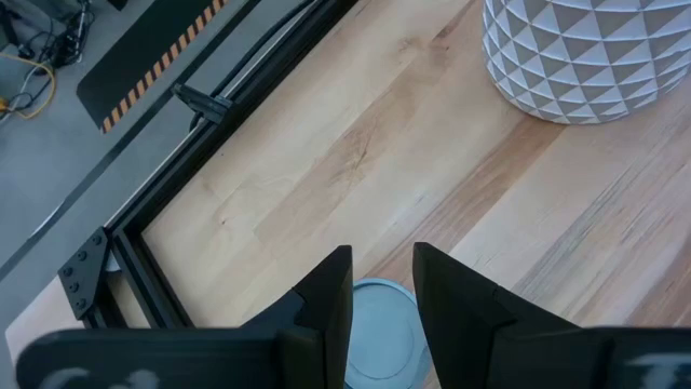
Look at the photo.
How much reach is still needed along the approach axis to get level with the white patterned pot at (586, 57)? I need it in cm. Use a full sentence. Along the tool axis, the white patterned pot at (586, 57) sits beyond the tool tip by 9.6 centimeters.
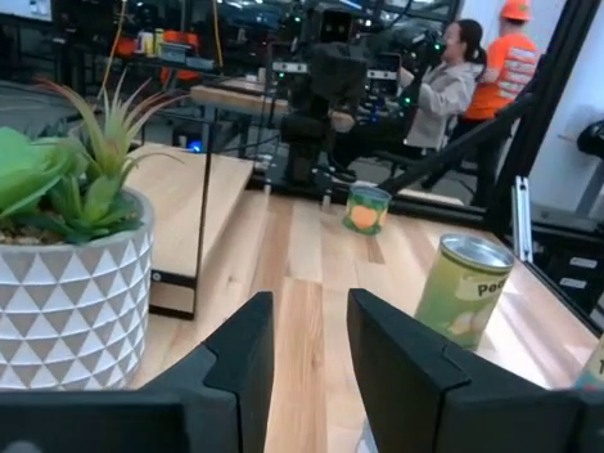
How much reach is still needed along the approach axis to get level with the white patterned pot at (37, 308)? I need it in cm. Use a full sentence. Along the tool axis, the white patterned pot at (37, 308) sits beyond the tool tip by 9.9 centimeters.
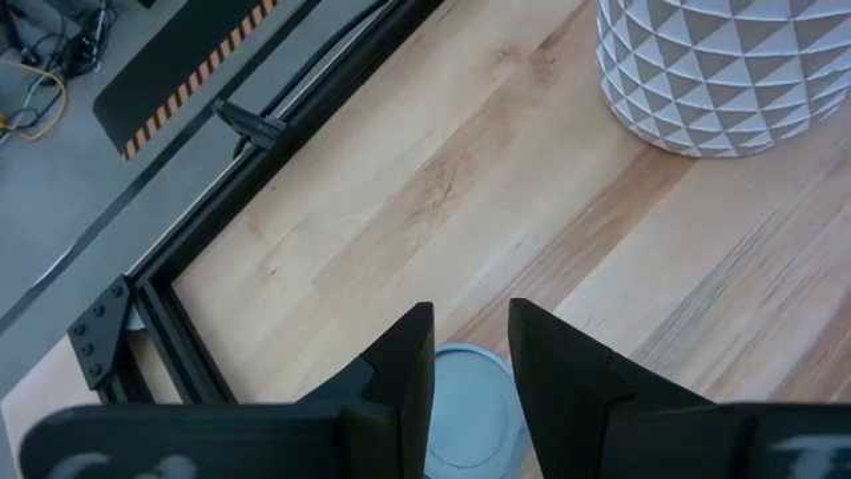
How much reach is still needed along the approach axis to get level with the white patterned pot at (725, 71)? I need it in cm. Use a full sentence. Along the tool axis, the white patterned pot at (725, 71) sits beyond the tool tip by 9.4 centimeters.
